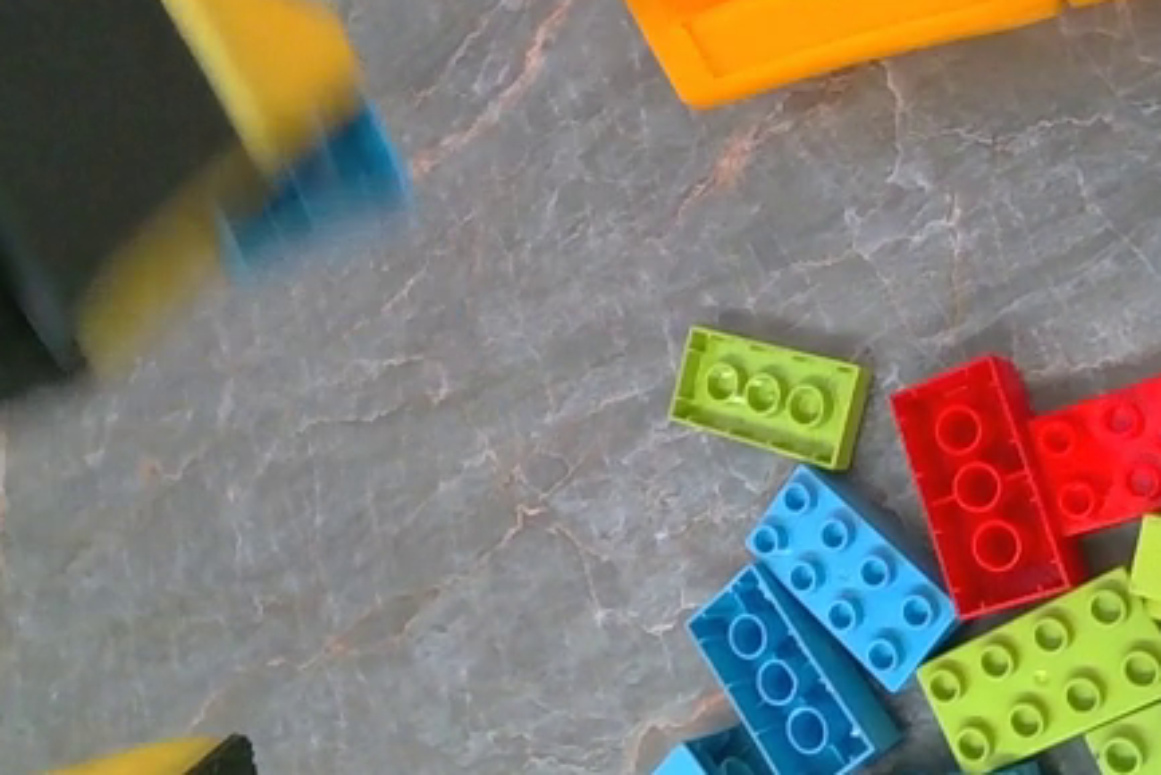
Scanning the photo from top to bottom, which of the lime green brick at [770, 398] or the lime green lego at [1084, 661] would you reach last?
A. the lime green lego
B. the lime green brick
A
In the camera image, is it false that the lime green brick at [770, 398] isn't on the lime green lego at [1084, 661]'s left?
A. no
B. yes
B
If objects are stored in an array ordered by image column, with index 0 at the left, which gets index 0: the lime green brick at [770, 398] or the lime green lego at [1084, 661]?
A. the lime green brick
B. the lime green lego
A
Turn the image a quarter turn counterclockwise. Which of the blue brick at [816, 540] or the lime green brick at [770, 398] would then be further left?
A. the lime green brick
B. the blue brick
A
